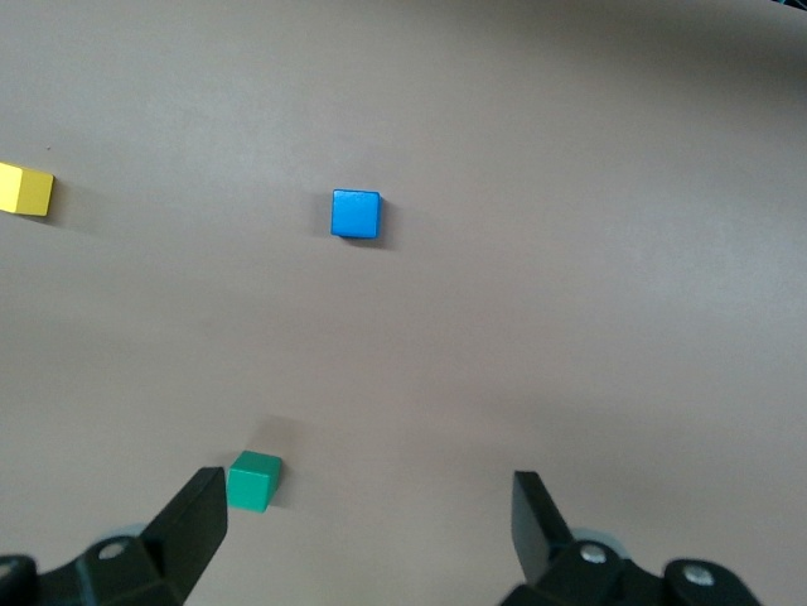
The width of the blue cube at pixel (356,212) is 5 centimeters.
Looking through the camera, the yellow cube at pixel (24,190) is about 54 centimeters away.
